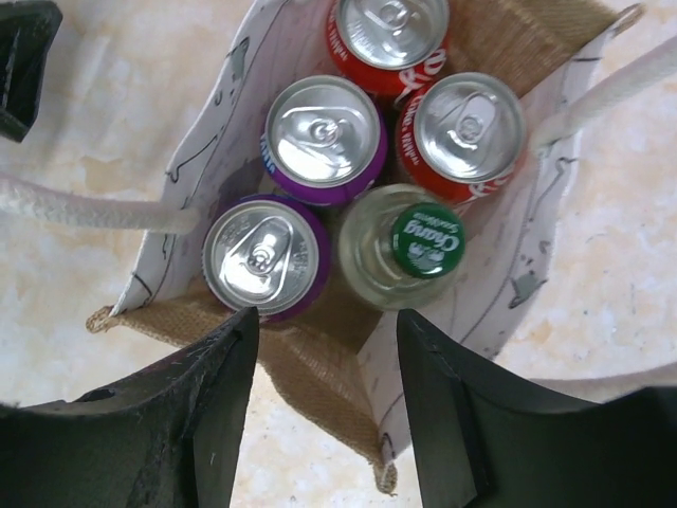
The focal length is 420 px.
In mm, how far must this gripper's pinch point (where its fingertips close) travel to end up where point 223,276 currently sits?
66

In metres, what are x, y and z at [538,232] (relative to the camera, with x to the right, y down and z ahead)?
(0.087, -0.011, 0.179)

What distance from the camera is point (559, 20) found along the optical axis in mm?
187

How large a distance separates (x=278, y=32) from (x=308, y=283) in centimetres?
10.9

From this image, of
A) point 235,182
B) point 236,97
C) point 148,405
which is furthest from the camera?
point 235,182

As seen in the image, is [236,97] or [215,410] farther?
[236,97]

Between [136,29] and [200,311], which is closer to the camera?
[200,311]

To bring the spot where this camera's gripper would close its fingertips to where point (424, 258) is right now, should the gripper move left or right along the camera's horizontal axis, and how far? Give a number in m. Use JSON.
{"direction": "right", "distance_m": 0.034}

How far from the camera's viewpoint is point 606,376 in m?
0.315

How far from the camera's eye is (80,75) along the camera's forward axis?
1.014ft

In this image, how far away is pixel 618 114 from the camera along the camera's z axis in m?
0.319

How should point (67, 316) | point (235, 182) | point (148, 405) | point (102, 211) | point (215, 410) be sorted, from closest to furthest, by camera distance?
1. point (148, 405)
2. point (215, 410)
3. point (102, 211)
4. point (235, 182)
5. point (67, 316)

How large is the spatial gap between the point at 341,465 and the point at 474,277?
18.6cm

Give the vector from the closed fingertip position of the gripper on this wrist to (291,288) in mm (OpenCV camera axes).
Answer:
(-18, -6, 45)

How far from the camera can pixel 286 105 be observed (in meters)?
0.200

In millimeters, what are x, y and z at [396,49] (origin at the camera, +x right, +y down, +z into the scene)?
(27, -98, 195)

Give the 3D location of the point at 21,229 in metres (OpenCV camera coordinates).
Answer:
(-0.237, -0.021, 0.306)

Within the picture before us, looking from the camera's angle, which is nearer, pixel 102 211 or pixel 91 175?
pixel 102 211

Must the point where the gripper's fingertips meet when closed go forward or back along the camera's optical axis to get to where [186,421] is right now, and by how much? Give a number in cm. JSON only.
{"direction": "back", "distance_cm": 7.0}

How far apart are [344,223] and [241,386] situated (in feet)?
0.327

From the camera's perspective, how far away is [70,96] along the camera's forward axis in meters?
0.309

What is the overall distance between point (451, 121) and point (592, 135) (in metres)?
0.191

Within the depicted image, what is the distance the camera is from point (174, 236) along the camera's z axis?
0.167 m

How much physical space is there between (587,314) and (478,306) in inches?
6.62

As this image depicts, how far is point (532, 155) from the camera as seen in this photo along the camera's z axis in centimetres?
19.0

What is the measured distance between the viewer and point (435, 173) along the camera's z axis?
19.8 cm

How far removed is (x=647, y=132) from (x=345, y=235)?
282 mm
